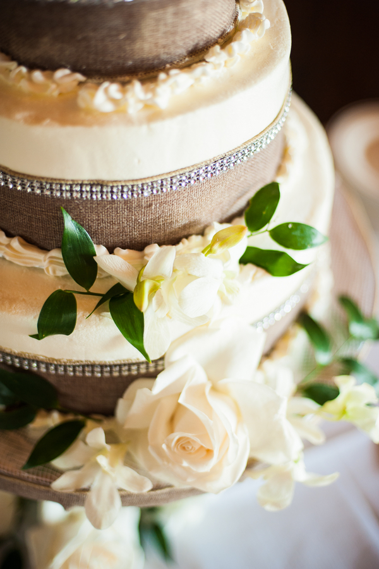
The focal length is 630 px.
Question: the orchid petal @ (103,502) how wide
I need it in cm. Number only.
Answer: 2.0

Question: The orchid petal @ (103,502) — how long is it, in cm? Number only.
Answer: 3.2

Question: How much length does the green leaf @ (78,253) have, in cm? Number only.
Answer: 4.6

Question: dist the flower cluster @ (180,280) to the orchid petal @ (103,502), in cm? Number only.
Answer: 13.7

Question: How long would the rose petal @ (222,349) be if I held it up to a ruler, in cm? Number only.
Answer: 5.3

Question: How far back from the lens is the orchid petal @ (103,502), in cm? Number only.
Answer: 35.2

